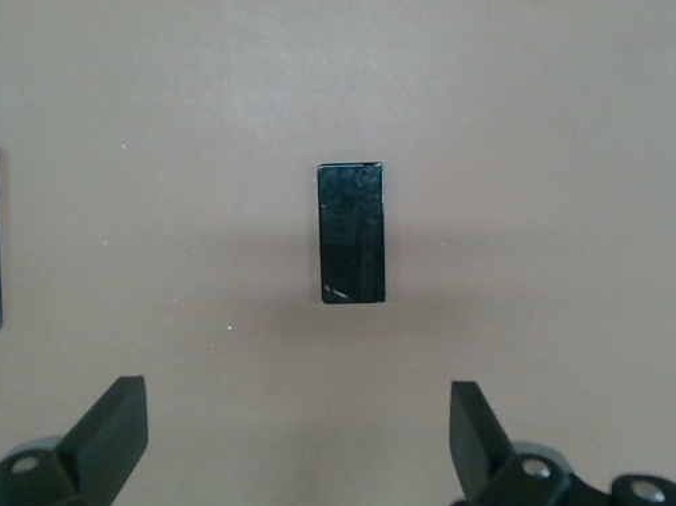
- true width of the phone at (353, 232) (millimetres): 71
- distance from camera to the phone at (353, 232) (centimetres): 58
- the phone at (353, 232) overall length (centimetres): 16
